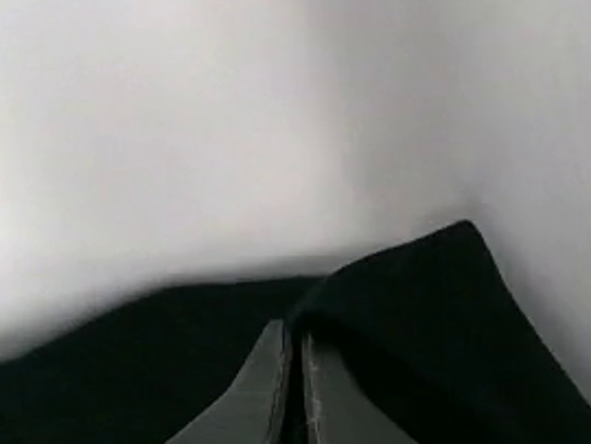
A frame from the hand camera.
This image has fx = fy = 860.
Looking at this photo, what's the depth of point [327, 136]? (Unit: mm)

198

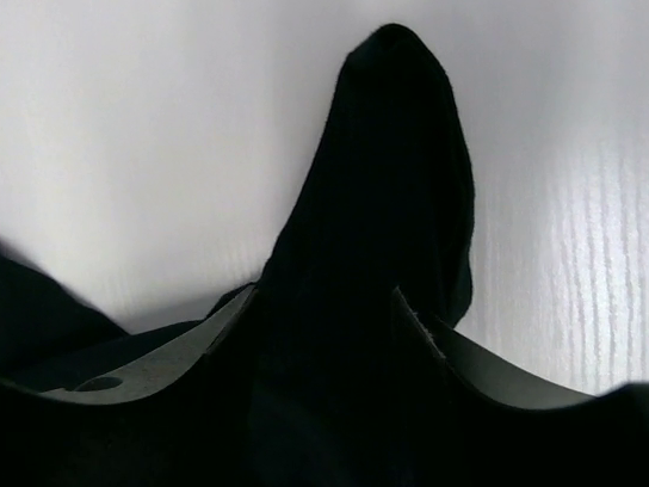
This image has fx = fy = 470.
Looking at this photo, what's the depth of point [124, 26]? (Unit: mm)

192

